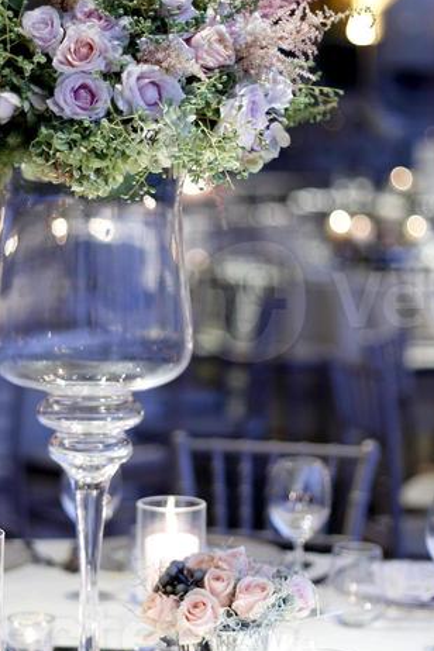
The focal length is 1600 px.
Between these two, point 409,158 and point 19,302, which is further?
point 409,158

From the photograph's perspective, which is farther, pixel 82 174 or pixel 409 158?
pixel 409 158

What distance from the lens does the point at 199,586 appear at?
176 centimetres

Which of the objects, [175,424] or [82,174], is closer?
[82,174]

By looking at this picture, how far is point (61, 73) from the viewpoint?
6.15 ft

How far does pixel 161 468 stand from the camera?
558cm

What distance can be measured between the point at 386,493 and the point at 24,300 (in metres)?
3.97

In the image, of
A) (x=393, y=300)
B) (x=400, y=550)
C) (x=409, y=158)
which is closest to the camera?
(x=400, y=550)

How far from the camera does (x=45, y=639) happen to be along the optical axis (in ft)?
6.90

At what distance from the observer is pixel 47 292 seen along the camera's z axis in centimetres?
202

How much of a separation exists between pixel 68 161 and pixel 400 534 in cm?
280

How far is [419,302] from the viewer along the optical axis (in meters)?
8.02

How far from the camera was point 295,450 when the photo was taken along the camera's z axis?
3.27 m

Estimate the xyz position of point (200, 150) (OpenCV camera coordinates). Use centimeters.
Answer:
(-2, -21, 195)

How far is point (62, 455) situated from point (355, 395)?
3.69 meters

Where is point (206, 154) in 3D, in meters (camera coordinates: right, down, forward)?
(-0.01, -0.21, 1.96)

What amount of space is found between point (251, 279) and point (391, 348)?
10.2 ft

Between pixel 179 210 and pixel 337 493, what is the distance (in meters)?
4.30

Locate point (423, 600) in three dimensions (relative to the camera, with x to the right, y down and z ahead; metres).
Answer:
(0.32, 0.43, 2.52)

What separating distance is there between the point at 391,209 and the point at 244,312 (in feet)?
11.4

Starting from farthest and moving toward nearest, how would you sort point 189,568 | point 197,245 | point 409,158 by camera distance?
point 409,158
point 197,245
point 189,568

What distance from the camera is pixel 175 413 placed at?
5.75m

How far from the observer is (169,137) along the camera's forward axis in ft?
6.21
